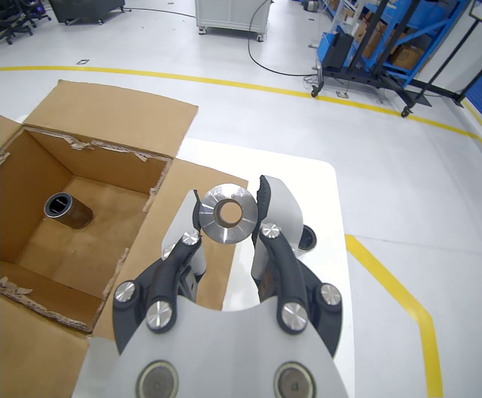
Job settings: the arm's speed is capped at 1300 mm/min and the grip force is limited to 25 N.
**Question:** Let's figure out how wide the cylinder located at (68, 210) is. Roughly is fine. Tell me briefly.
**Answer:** Approximately 5cm.

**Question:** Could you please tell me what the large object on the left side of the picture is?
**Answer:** It is an open cardboard box.

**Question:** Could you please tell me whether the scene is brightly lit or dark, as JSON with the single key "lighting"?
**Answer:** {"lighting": "bright"}

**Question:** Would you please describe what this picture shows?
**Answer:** A two-fingered gripper holds a shiny round metal part with a hole in it above a white table, beside an open cardboard box, in a workshop with yellow floor lines.

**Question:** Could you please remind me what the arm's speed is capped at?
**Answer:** The arm's speed is capped at 1300 mm/min.

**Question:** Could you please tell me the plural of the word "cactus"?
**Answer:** Cacti or cactuses

